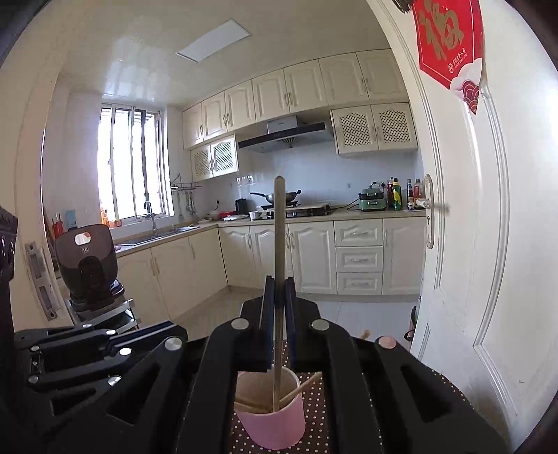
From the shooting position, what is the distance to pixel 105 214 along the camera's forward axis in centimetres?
155.6

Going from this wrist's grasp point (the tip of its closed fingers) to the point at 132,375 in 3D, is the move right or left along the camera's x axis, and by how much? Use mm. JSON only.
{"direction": "left", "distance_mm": 47}

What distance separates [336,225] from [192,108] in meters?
2.204

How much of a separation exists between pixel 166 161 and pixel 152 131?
0.462 meters

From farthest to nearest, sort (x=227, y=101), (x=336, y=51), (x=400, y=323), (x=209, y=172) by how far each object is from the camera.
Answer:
(x=209, y=172) > (x=227, y=101) > (x=336, y=51) > (x=400, y=323)

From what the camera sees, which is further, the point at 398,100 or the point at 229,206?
the point at 229,206

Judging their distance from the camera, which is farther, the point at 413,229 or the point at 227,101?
the point at 227,101

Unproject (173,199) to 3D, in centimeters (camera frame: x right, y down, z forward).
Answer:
(-122.2, -33.6, 230.4)

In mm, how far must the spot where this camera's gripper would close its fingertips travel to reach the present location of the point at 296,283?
1869

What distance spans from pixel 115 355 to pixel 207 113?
262.6 cm

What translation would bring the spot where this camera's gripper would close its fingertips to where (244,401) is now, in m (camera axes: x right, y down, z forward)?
(-0.035, 0.142, 0.039)

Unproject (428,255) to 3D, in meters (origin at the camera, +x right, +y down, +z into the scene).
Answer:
(0.522, 0.091, 0.612)

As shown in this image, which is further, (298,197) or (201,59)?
(298,197)

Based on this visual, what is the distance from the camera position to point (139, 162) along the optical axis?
1947mm

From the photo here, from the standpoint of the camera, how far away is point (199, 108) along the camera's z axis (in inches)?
86.76

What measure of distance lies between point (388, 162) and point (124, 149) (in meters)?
2.681

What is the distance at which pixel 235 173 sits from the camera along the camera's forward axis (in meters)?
2.391

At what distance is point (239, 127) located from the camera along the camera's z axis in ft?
6.678

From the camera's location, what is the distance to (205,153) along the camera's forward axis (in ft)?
7.920

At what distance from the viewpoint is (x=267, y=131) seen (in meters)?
2.140

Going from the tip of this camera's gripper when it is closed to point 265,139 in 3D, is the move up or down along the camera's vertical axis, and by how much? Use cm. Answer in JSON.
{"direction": "up", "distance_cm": 86.9}

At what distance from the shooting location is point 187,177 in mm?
2484

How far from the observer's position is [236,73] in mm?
1737

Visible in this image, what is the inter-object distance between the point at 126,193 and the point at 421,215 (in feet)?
8.803

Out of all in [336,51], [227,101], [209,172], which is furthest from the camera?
[209,172]

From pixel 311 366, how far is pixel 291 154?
91.36 inches

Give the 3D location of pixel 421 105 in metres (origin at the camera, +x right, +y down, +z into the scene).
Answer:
(0.454, -0.389, 0.489)
